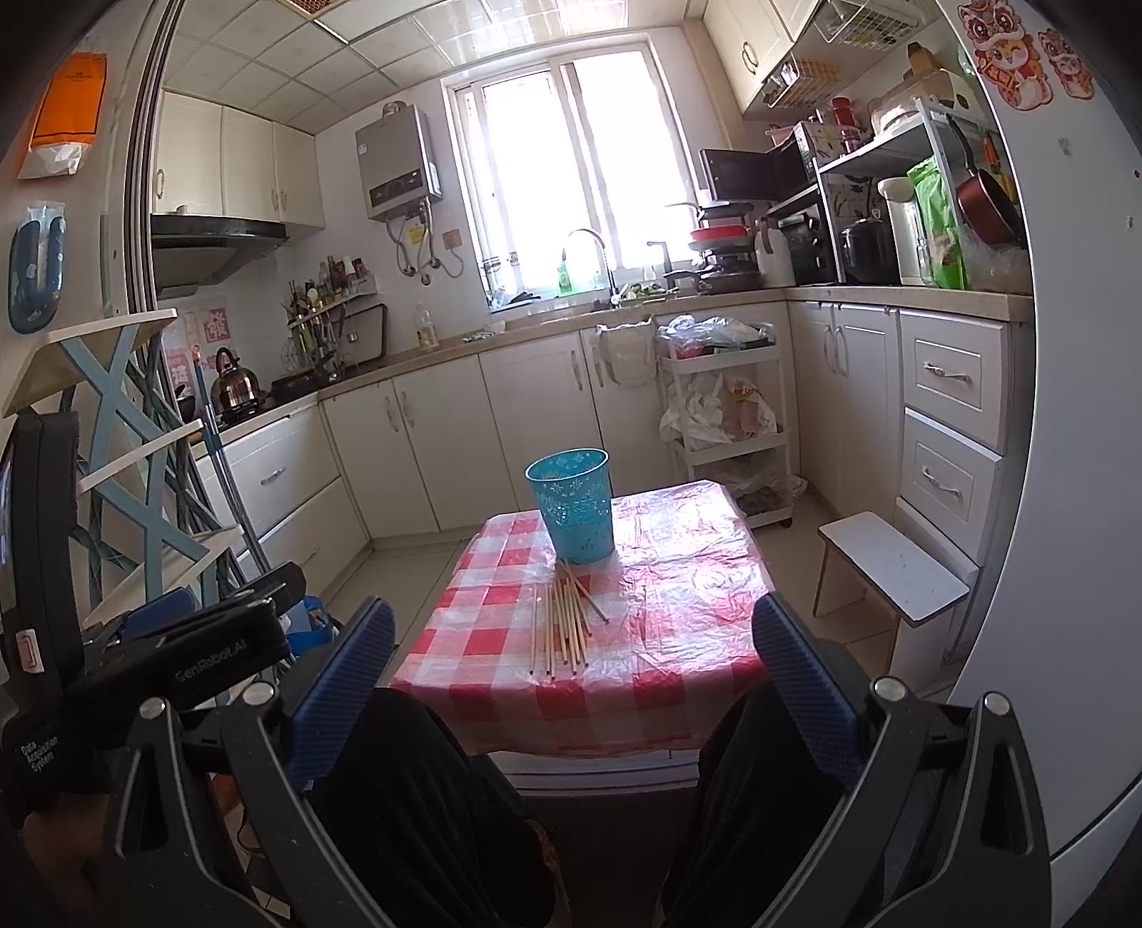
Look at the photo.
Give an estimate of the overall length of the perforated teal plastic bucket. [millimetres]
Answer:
194
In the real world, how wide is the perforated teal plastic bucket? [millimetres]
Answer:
112
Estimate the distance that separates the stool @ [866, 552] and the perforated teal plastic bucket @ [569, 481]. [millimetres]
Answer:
650
